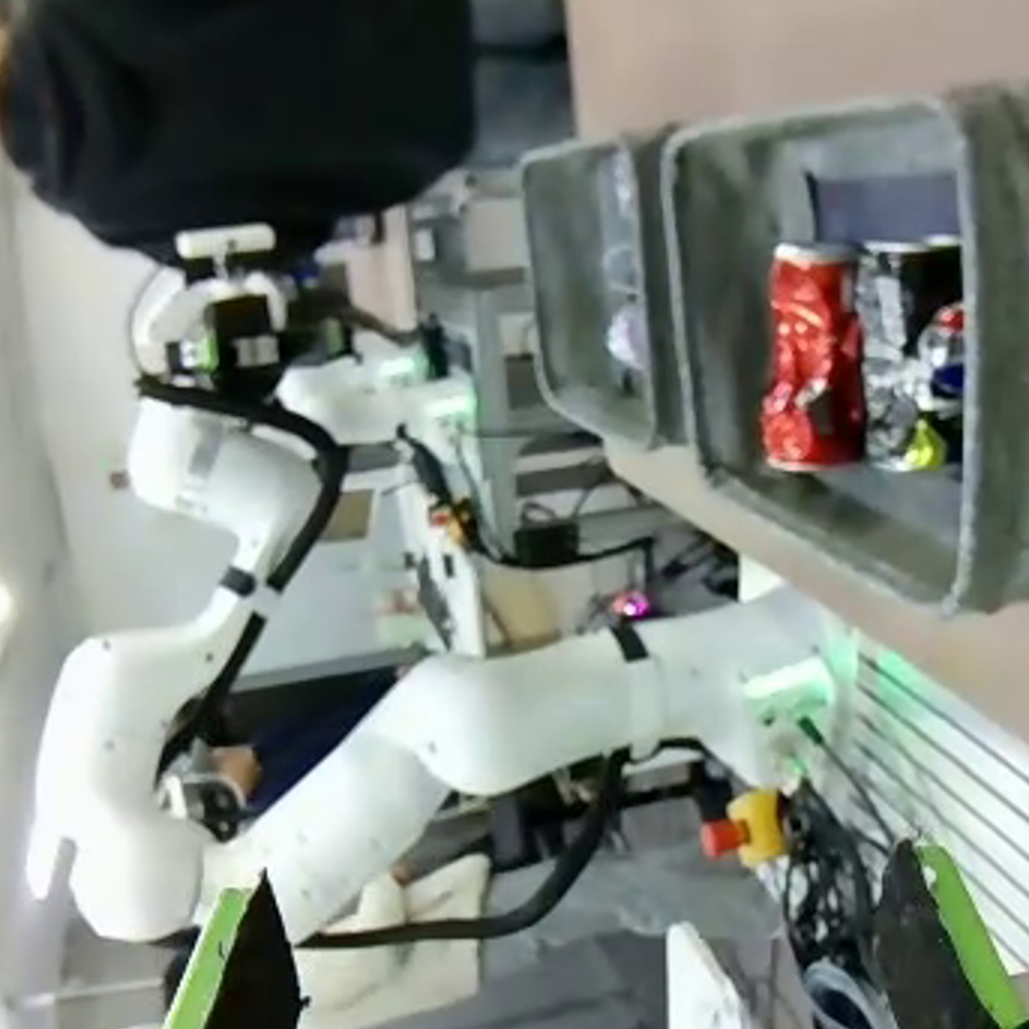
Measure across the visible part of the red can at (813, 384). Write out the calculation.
True size ≈ 12.4 cm
Edge pixels: (813, 247), (813, 469)
Apparent size = 469 − 247 = 222 px
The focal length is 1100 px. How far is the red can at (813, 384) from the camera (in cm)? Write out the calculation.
Distance from the camera = focal length × true size / apparent size = 1100 × 12.4 / 222 = 61.4 cm
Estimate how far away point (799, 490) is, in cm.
65.2
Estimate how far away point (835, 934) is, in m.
1.037
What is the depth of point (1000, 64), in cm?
43.3
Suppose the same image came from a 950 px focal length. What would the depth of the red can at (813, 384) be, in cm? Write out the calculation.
Distance from the camera = focal length × true size / apparent size = 950 × 12.4 / 222 = 53.1 cm
